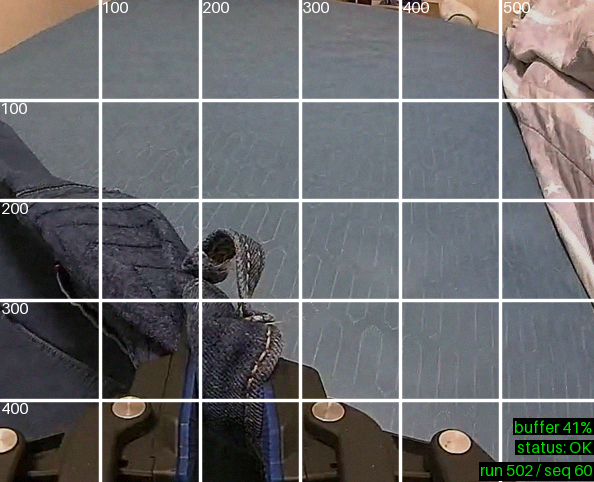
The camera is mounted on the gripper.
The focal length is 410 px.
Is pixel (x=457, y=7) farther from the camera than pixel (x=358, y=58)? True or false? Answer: true
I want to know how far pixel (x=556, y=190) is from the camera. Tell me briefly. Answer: 534mm or so.
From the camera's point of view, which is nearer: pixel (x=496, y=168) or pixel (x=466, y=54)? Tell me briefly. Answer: Looks like pixel (x=496, y=168).
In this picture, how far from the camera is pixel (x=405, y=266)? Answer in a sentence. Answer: The depth is 421mm.
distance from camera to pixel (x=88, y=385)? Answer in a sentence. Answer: It's roughly 282mm from the lens.
